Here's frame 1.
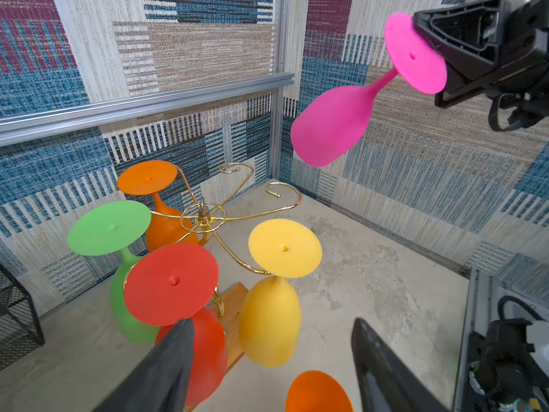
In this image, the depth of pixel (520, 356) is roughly 35 cm.
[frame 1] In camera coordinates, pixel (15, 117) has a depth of 34 cm.
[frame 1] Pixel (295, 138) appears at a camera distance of 33 cm.
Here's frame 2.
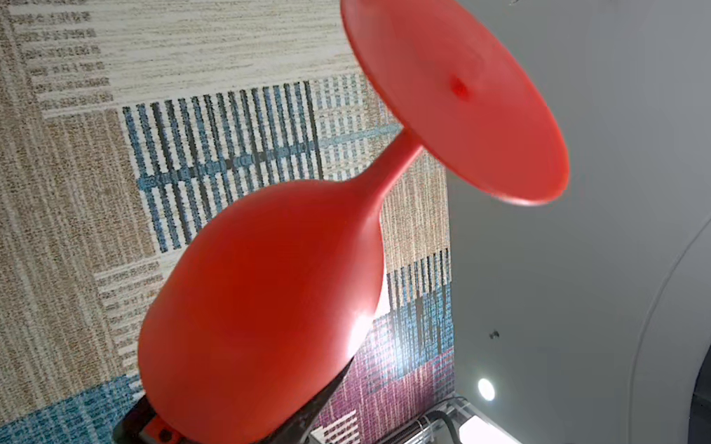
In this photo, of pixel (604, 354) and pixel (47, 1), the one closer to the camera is pixel (47, 1).
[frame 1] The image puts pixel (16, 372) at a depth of 43 cm.
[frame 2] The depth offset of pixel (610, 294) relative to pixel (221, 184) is 126 cm.
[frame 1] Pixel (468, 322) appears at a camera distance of 56 cm.
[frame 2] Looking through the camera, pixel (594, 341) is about 202 cm away.
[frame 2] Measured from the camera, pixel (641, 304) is 175 cm away.
